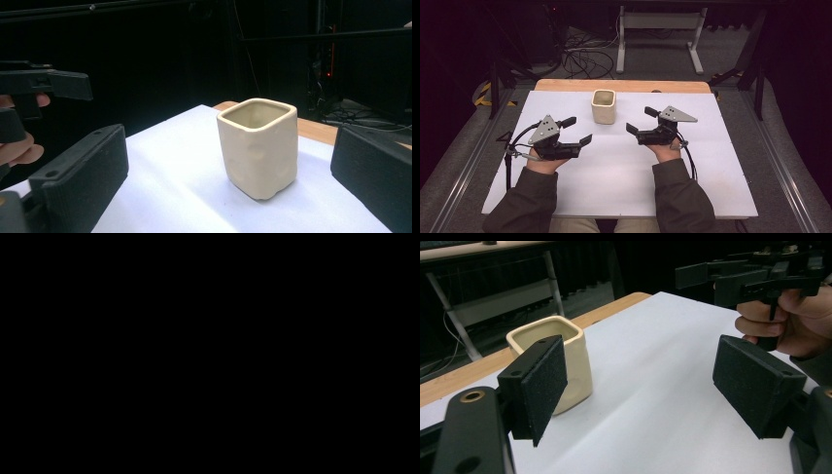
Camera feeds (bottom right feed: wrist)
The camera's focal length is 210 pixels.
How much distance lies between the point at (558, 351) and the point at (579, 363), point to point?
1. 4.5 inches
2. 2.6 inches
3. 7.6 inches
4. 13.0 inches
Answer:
3.
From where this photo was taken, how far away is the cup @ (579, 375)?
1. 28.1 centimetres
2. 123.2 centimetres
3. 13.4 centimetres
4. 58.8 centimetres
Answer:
1.
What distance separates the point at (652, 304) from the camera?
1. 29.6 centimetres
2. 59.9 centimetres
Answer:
2.
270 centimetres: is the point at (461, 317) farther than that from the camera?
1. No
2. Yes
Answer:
1.
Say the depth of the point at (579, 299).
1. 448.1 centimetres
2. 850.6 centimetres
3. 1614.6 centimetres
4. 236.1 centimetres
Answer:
4.
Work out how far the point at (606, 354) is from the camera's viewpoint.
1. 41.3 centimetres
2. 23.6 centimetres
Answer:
1.
